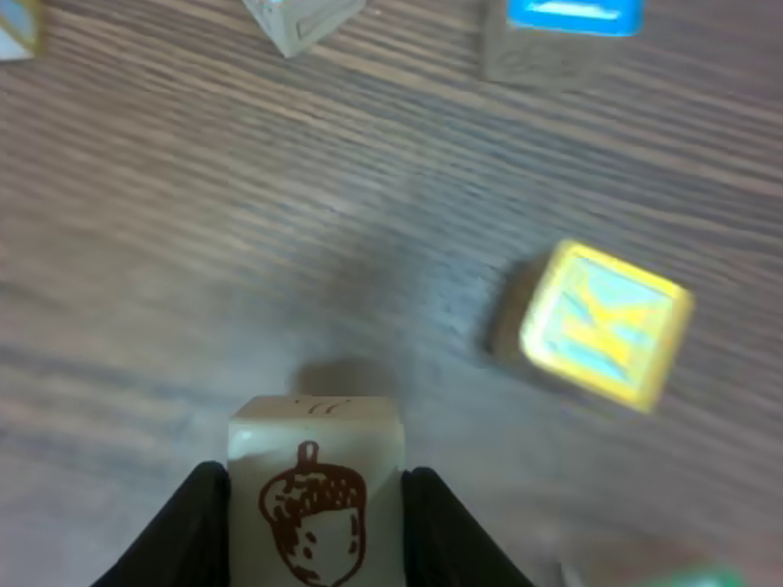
measured fingertip distance to the acorn cube at column 316, row 497	4 millimetres
